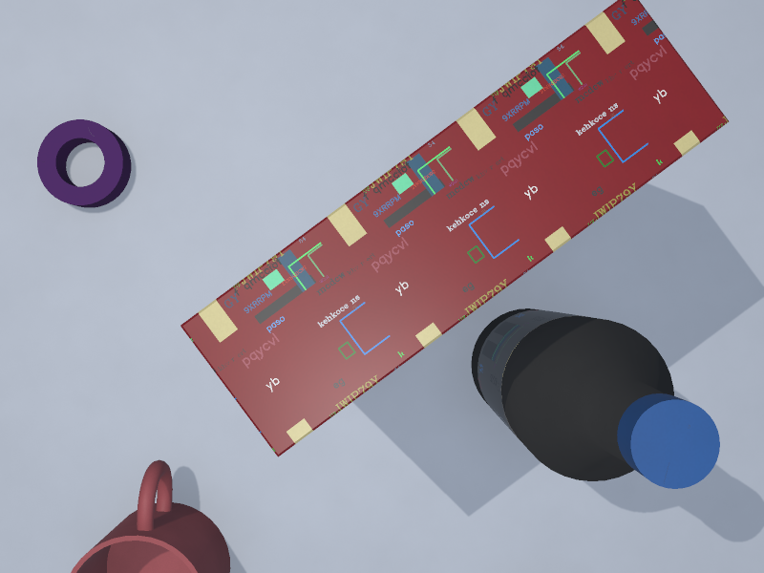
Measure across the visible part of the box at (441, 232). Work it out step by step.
True span: about 20.0 cm
Edges: (229, 390), (679, 56)
Apparent span = sqrt((679 - 229)^2 + (390 - 56)^2) = 560 px
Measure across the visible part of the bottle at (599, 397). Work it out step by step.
True span: about 7.4 cm
Edges: (535, 457), (654, 348)
Apparent span = sqrt((654 - 535)^2 + (457 - 348)^2) = 161 px
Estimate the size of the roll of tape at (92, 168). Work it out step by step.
True span: about 6.0 cm
Edges: (41, 143), (125, 185)
Apparent span = sqrt((125 - 41)^2 + (185 - 143)^2) = 94 px
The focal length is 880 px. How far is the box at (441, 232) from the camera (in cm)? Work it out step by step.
Distance = focal length * true span / apparent span = 880 * 20.0 / 560 = 31.4 cm
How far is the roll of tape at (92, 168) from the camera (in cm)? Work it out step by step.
Distance = focal length * true span / apparent span = 880 * 6.0 / 94 = 56.2 cm
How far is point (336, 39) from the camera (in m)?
0.596
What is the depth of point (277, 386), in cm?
31.5
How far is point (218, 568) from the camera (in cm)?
55.9
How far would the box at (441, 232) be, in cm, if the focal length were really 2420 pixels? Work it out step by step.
Distance = focal length * true span / apparent span = 2420 * 20.0 / 560 = 86.4 cm
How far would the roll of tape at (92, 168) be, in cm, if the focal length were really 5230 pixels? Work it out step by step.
Distance = focal length * true span / apparent span = 5230 * 6.0 / 94 = 333.8 cm
